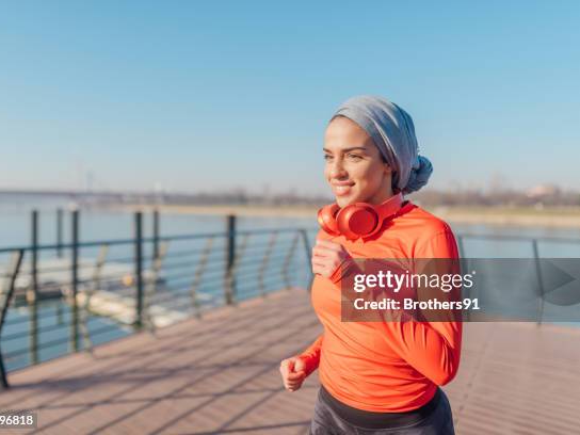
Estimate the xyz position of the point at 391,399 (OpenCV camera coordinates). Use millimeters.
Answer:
(234, 418, 959)

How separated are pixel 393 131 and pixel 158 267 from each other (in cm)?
423

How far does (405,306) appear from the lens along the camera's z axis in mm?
857

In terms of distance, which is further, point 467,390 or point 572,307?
point 572,307

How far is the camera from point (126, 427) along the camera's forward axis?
2.44 m

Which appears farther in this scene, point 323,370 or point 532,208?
point 532,208

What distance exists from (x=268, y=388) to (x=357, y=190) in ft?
8.00

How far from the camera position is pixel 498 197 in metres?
33.0

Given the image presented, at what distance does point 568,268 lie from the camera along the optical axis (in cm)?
430

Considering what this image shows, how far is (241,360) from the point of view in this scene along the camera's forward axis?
11.5ft

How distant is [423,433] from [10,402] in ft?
9.22

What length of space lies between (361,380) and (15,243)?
104ft

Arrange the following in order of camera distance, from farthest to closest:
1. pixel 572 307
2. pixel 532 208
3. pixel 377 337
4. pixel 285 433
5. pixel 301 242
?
pixel 532 208 → pixel 301 242 → pixel 572 307 → pixel 285 433 → pixel 377 337

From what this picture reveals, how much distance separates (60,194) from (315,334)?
48.8 m

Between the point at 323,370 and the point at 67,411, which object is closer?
the point at 323,370

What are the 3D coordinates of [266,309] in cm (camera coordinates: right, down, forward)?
(-31, 117, 527)

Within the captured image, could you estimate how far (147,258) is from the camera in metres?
5.95

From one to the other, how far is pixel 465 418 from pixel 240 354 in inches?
73.0

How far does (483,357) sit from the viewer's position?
3650mm

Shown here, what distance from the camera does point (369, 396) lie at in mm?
975

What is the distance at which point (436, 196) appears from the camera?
74.8 ft

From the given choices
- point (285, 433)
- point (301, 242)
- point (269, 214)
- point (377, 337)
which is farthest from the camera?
point (269, 214)

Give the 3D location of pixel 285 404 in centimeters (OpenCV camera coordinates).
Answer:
(-3, 125, 277)
